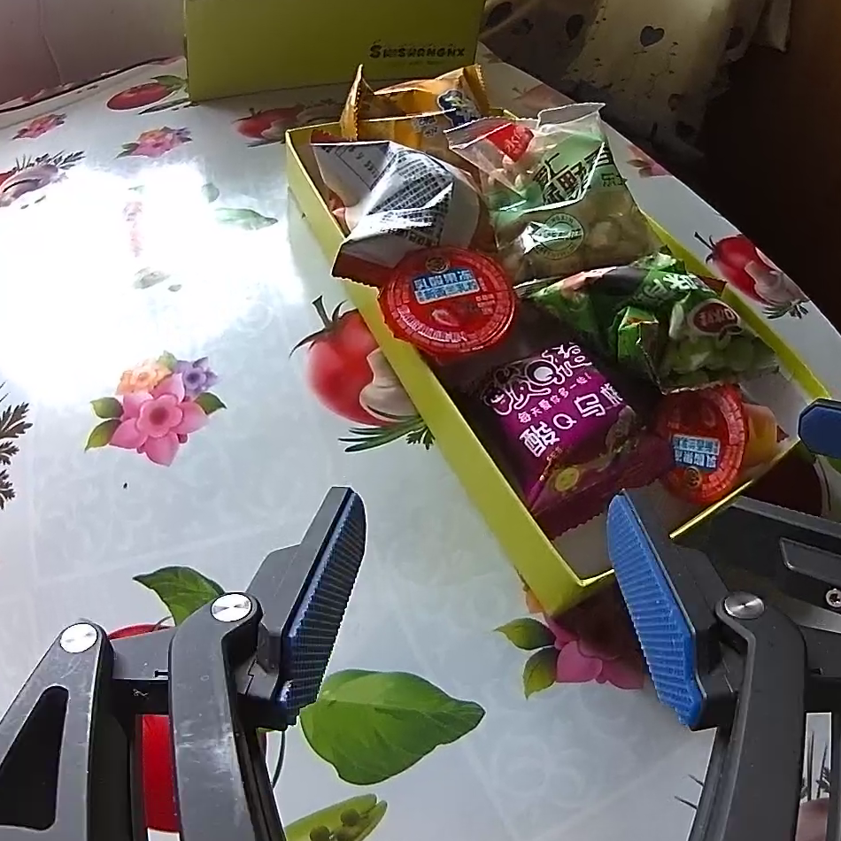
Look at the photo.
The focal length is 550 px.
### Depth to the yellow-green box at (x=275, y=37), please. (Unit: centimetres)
37.7 cm

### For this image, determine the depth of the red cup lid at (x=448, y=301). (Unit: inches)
7.4 in

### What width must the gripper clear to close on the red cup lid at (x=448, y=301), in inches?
1.9 in

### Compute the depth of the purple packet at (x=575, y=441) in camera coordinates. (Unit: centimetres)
16.7 cm

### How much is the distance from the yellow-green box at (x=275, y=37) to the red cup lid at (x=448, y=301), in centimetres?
35.7 cm

